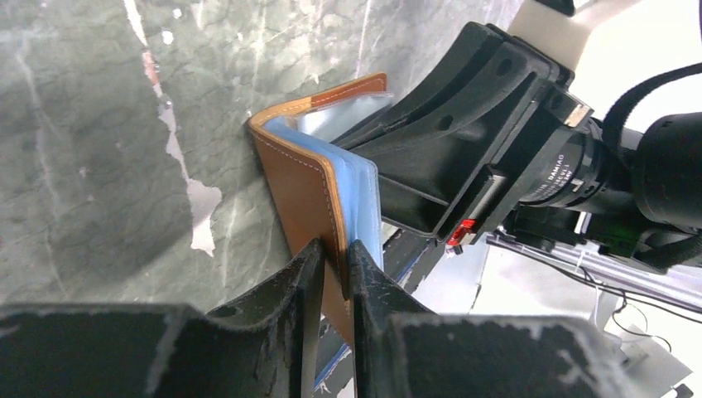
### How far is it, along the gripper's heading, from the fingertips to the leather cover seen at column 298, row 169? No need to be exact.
0.02m.

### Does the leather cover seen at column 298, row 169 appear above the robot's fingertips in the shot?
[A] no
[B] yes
[B]

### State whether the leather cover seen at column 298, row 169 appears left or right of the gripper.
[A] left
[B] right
[A]

